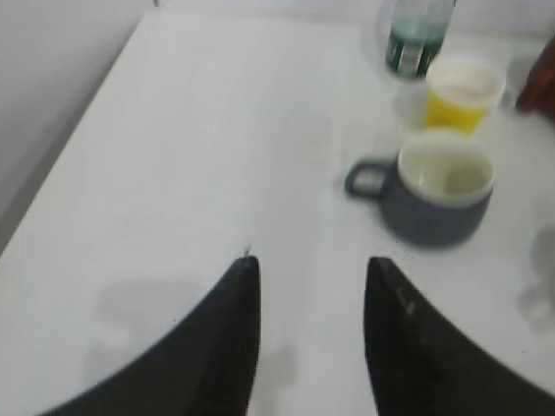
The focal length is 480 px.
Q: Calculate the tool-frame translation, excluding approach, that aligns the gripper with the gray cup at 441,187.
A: 123 mm right; 103 mm down
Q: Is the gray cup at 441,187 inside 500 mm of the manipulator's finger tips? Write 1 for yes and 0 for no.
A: 1
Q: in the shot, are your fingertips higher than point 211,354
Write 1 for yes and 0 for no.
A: 1
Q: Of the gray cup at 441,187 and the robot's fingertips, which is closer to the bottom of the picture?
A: the robot's fingertips
